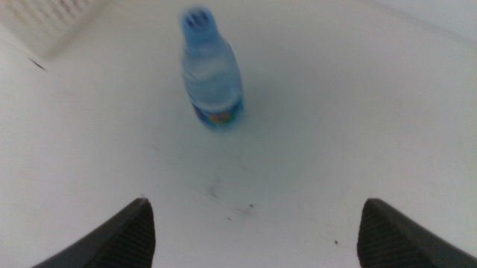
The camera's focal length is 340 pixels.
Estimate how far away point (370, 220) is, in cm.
10.8
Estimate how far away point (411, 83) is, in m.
0.464
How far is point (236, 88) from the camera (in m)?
0.366
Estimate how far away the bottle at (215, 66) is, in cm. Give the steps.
Real size ≈ 5.6 cm
Opposite edges: (183, 74), (236, 62)
Size in the image = √((236 - 183)² + (74 - 62)²) = 54 px
Depth = focal length · real size / size in the image = 340 · 5.6 / 54 = 35.3 cm
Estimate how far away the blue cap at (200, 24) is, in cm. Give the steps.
Real size ≈ 2.8 cm
Opposite edges: (183, 29), (214, 21)
Size in the image = √((214 - 183)² + (29 - 21)²) = 32 px
Depth = focal length · real size / size in the image = 340 · 2.8 / 32 = 29.7 cm
